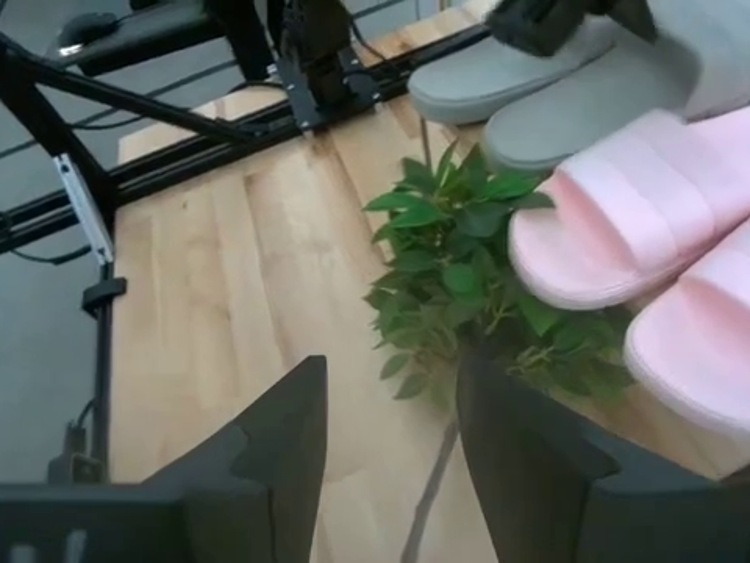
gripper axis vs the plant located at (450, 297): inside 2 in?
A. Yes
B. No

B. No

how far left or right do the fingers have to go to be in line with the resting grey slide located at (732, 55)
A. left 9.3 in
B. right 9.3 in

B. right 9.3 in

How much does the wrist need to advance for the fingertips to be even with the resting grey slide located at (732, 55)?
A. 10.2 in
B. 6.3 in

A. 10.2 in

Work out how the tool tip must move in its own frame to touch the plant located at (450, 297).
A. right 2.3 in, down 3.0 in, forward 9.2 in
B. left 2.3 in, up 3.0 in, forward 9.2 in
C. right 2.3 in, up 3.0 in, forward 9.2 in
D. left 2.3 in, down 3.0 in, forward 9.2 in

A. right 2.3 in, down 3.0 in, forward 9.2 in

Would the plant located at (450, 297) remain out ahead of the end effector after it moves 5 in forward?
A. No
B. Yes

B. Yes

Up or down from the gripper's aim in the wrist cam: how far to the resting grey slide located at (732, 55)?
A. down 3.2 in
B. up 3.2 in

B. up 3.2 in

